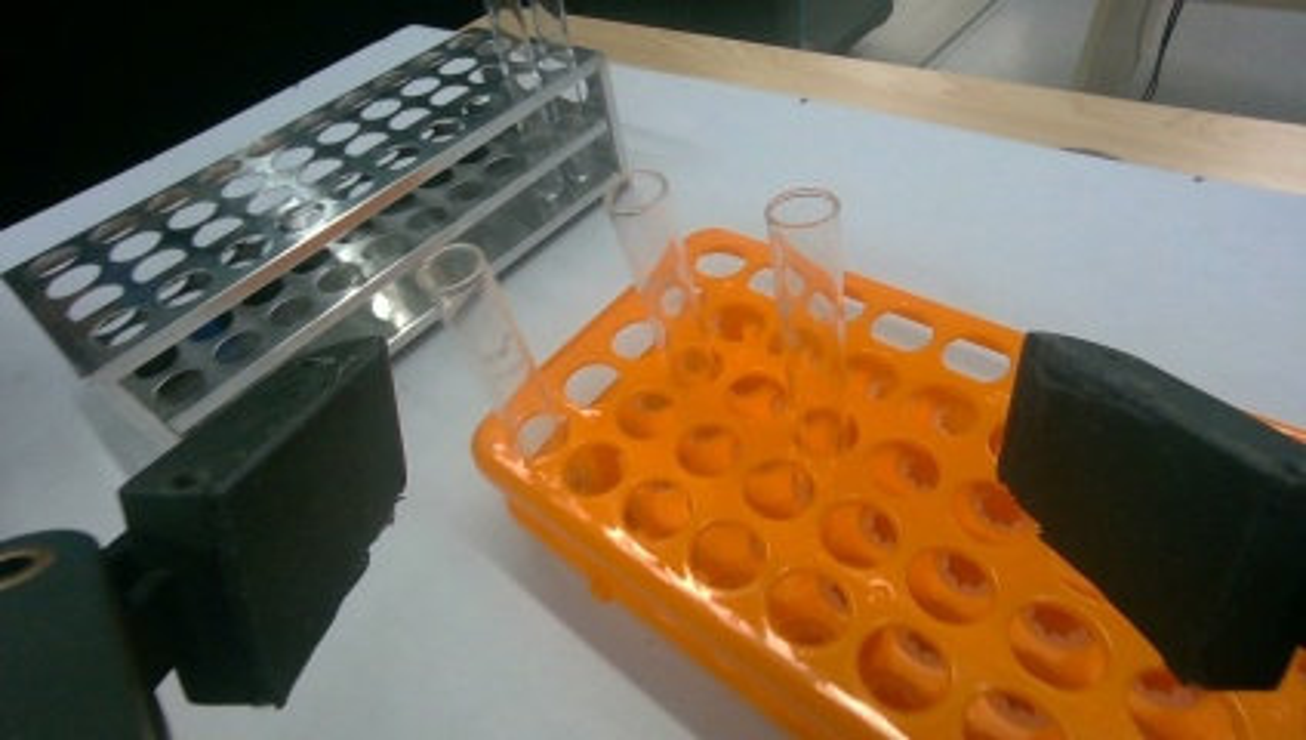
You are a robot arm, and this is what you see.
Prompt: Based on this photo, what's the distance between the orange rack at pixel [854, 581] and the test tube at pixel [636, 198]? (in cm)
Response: 10cm

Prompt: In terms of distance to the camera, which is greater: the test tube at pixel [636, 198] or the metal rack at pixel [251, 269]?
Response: The metal rack

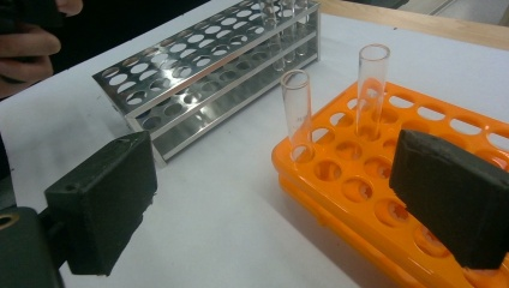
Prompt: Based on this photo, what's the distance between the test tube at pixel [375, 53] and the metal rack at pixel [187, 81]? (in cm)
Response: 16cm

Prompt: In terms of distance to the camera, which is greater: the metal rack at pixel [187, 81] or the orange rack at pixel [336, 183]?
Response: The metal rack

